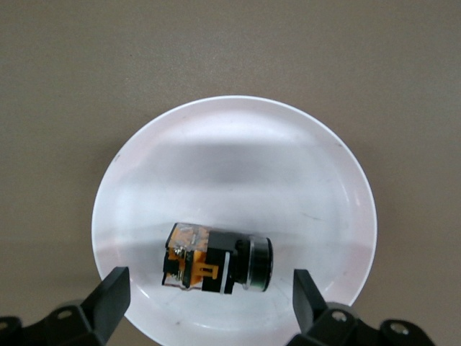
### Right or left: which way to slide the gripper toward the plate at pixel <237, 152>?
right

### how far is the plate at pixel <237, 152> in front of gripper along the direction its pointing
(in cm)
3.0 centimetres

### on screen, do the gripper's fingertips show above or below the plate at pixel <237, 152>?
below

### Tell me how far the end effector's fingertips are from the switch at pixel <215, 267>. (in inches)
0.2 inches

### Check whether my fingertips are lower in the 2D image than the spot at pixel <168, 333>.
no

